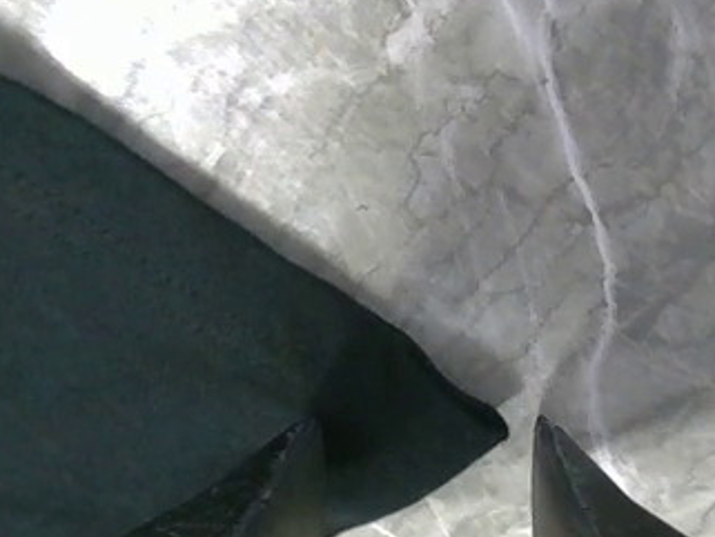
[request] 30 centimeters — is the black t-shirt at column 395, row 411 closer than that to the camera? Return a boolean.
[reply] True
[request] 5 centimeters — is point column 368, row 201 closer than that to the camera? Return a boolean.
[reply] False
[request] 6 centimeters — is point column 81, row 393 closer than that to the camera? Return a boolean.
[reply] False
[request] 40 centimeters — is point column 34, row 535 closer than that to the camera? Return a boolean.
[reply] True
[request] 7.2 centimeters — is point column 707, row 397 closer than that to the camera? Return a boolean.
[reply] False
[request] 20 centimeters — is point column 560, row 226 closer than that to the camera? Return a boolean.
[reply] True
